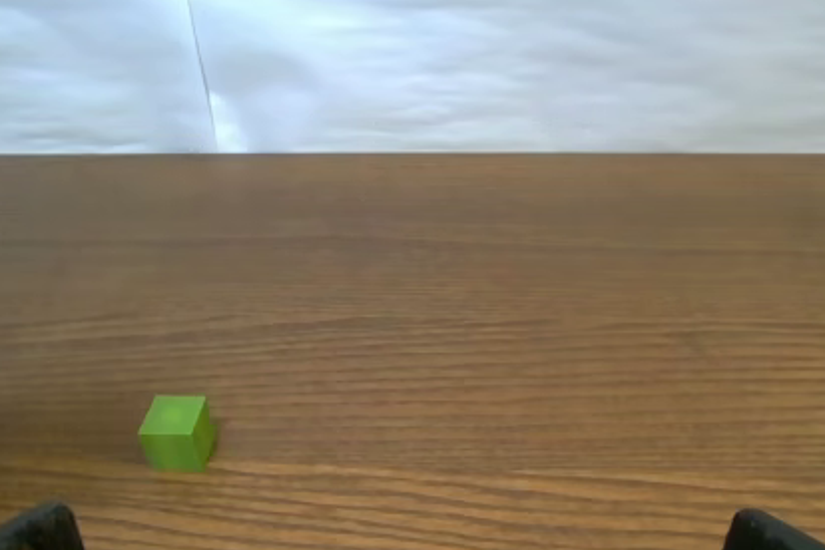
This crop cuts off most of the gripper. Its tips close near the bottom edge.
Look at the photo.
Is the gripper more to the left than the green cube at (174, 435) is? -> no
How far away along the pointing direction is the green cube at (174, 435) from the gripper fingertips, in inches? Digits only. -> 7.1
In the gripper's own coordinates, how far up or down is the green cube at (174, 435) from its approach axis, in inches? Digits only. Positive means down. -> 4.5
